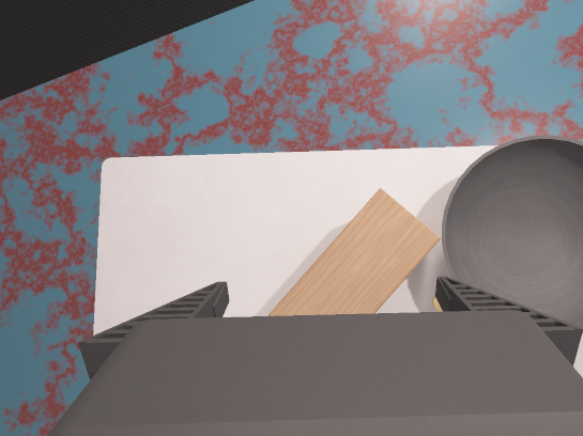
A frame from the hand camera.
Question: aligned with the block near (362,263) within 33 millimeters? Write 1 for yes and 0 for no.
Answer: 0

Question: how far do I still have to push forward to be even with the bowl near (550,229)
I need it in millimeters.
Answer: 197 millimeters

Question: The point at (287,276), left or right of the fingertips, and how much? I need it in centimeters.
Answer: left: 4.1 centimeters

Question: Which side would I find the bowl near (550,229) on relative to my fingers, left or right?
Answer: right

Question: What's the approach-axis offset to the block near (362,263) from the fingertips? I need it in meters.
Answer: 0.136 meters

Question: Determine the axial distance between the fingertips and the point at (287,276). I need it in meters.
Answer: 0.205 meters

